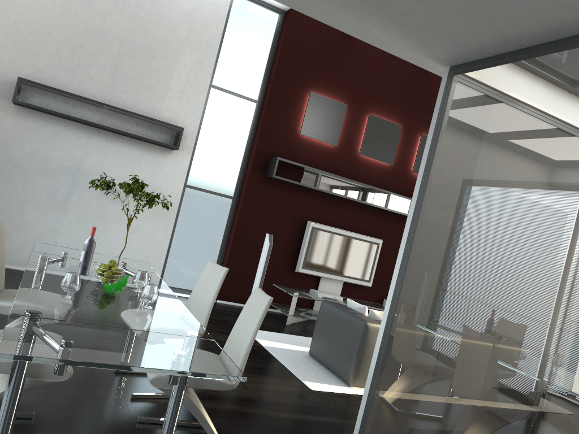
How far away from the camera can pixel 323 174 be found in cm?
760

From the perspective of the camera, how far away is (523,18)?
99.7 inches

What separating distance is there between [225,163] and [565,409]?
5951 mm

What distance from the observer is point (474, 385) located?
264 centimetres

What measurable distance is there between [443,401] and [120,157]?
5279 millimetres

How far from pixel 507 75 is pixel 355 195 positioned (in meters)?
4.97

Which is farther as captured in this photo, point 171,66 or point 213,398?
point 171,66

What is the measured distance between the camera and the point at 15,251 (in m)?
6.26

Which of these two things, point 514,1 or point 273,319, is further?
point 273,319

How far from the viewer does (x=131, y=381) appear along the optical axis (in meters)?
3.66

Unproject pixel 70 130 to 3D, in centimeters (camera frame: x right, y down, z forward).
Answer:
(-278, -110, 638)

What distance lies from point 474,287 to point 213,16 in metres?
5.68

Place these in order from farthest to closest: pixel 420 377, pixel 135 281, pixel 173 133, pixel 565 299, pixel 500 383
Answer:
1. pixel 173 133
2. pixel 135 281
3. pixel 420 377
4. pixel 500 383
5. pixel 565 299

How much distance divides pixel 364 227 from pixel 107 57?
183 inches

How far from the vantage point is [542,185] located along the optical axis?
8.35ft

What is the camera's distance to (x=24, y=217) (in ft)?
20.5

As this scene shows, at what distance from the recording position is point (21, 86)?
5.86 m

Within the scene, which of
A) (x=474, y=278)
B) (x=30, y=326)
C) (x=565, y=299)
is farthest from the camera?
(x=474, y=278)

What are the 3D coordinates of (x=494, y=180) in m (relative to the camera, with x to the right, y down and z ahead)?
(1.16, -0.21, 2.83)

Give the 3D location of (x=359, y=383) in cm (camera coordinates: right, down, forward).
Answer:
(68, 161, 484)

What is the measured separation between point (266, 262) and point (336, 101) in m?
2.75

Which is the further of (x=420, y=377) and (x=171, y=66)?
(x=171, y=66)

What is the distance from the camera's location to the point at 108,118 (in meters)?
6.27
